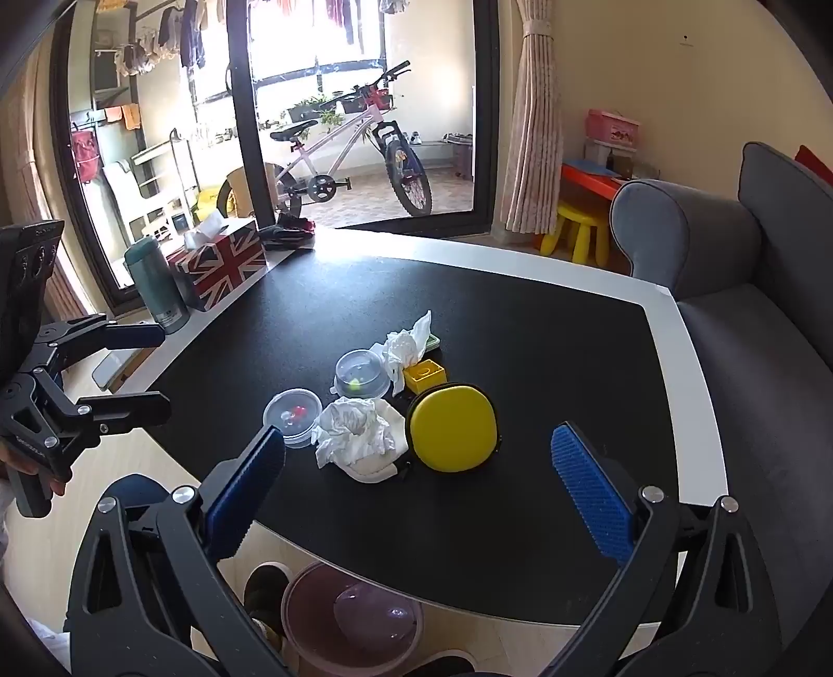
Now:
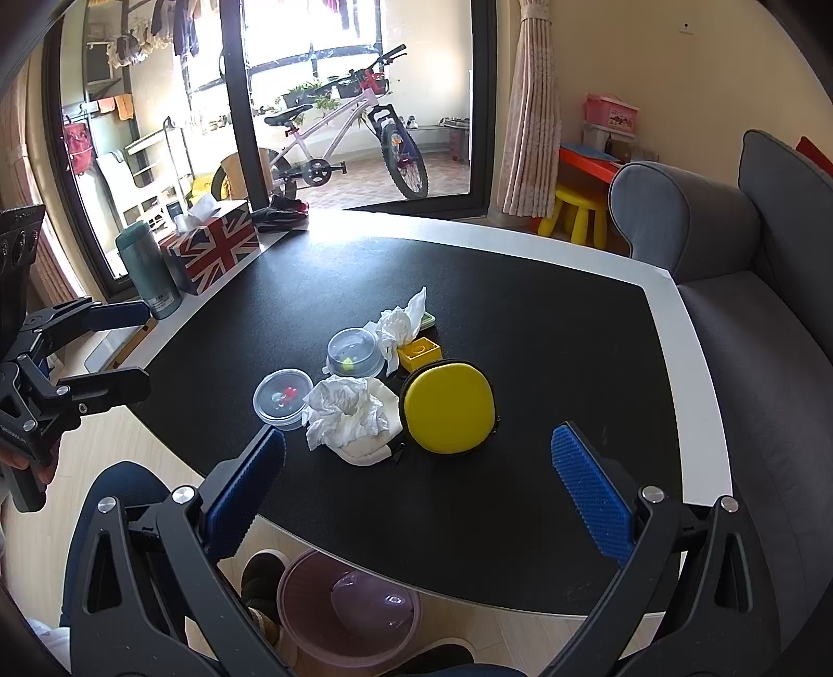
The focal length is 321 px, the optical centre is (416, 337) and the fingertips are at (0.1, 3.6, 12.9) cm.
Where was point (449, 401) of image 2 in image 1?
[453, 422]
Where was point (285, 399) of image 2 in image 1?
[293, 417]
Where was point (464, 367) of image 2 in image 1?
[468, 390]
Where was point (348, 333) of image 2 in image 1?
[355, 354]
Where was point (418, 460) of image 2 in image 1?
[424, 477]
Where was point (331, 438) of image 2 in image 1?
[340, 456]
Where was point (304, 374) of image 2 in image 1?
[313, 394]
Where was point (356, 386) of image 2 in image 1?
[364, 408]
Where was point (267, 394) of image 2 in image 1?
[277, 413]
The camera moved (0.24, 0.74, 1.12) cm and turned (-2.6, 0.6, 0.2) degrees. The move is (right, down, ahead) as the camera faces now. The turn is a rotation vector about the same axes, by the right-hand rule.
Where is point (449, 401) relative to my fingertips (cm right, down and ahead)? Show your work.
Match in image 1: (453, 422)
Lens distortion: small
Without the rotation = (453, 422) rotated by (2.6, -0.6, -0.2) degrees = (449, 406)
Disparity in y = 406 - 401 = 5 px, too small to triangulate
Estimated depth: about 23.7 cm
Right of the camera = (x - centre x) * depth / focal length = (449 - 416) * 23.7 / 321 = 2.4 cm
Down from the camera = (y - centre y) * depth / focal length = (401 - 337) * 23.7 / 321 = 4.7 cm
From the fingertips = (right, down, depth) - fingertips = (2.4, 4.7, 23.7) - (0.1, 3.6, 12.9) = (2.3, 1.1, 10.8) cm
If I closed now, would that point be between the fingertips? no
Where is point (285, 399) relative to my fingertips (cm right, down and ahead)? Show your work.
Match in image 1: (293, 417)
Lens distortion: small
Without the rotation = (293, 417) rotated by (2.6, -0.6, -0.2) degrees = (291, 402)
Disparity in x = 291 - 285 = 6 px, too small to triangulate
Estimated depth: about 28.7 cm
Right of the camera: about -12.6 cm
Down from the camera: about 5.9 cm
From the fingertips = (right, down, depth) - fingertips = (-12.6, 5.9, 28.7) - (0.1, 3.6, 12.9) = (-12.7, 2.3, 15.8) cm
If I closed now, would that point be between the fingertips? no
